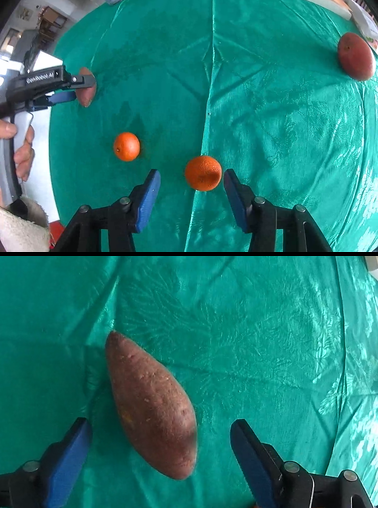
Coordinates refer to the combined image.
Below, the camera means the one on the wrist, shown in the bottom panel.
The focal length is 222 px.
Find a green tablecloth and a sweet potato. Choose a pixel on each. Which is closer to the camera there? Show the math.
Green tablecloth: pixel (234, 287), depth ≈ 14.8 cm
Sweet potato: pixel (151, 408), depth ≈ 10.1 cm
Depths: 10.1 < 14.8
Answer: sweet potato
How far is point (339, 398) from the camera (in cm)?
17.2
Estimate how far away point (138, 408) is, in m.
0.102
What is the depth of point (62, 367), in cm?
12.5
